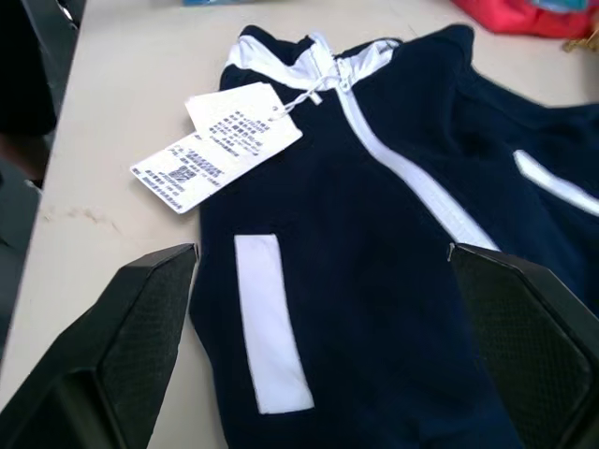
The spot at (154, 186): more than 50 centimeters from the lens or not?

No

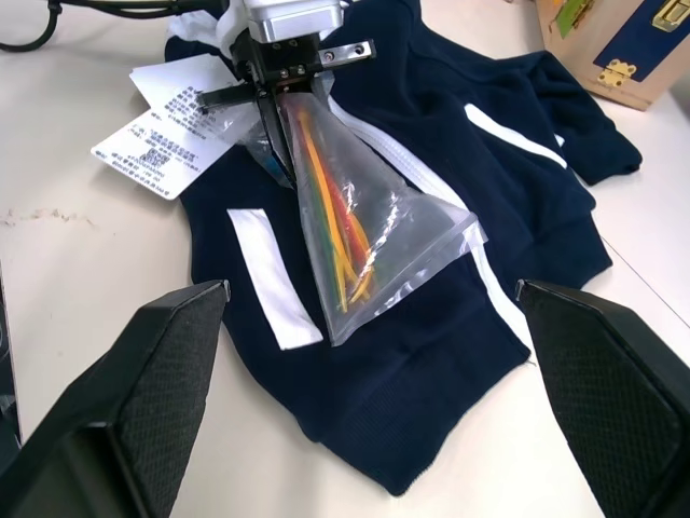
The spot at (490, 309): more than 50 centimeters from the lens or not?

No

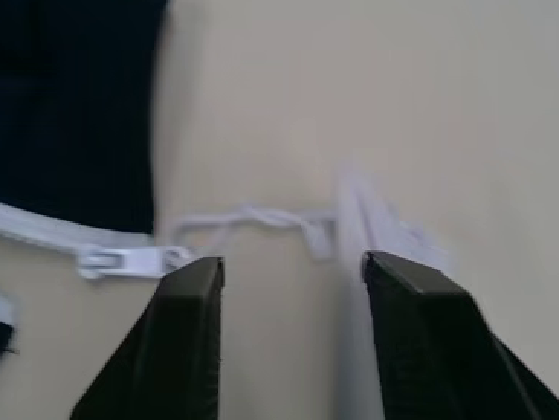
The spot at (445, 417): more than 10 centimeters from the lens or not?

No

